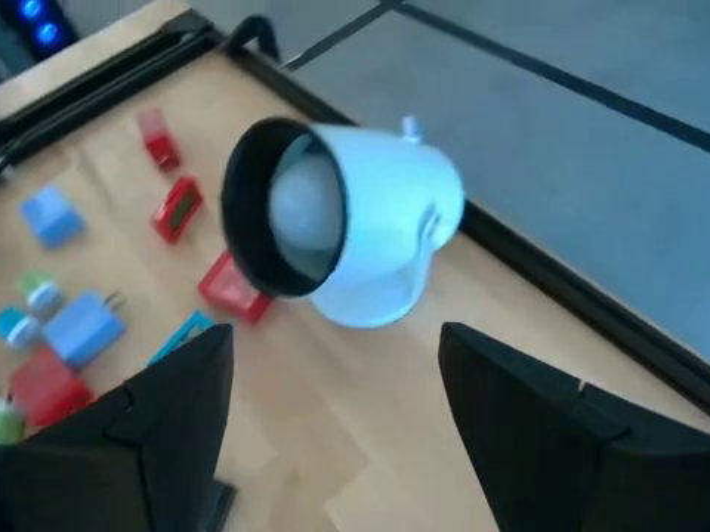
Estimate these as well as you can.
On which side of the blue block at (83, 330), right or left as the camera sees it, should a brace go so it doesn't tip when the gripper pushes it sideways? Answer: Left.
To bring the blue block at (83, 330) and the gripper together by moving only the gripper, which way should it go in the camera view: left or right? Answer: Left.
